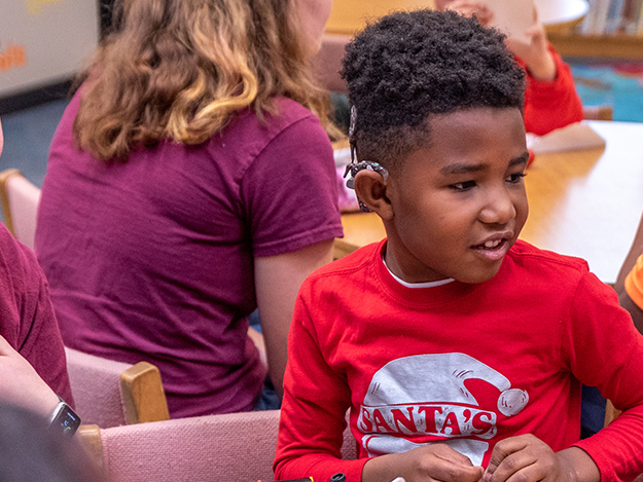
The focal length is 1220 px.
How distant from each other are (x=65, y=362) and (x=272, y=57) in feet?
2.16

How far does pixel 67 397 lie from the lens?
167cm

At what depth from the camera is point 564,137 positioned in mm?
2861

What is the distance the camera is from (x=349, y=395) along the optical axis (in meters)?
1.50

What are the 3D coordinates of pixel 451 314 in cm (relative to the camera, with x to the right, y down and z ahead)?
(15, 9, 144)

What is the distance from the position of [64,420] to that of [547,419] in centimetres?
58

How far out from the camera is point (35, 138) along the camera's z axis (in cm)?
544

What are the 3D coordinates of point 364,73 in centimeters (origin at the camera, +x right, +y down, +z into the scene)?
(5, -21, 152)

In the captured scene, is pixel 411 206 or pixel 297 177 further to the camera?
pixel 297 177

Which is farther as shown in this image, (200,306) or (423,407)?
(200,306)

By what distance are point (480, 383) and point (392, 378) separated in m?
0.10

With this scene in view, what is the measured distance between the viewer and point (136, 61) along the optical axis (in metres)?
2.04

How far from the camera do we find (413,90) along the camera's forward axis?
1.44 meters

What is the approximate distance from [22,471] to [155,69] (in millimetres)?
1578

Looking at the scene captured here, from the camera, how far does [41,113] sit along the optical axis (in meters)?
5.88

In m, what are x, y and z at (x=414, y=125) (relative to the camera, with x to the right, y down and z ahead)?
(0.11, -0.13, 1.44)

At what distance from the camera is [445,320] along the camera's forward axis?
1.44 meters

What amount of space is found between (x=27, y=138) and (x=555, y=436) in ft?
14.2

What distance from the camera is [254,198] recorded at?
1957 mm

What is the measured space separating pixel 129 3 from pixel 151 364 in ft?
2.28

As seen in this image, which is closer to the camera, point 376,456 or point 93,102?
point 376,456
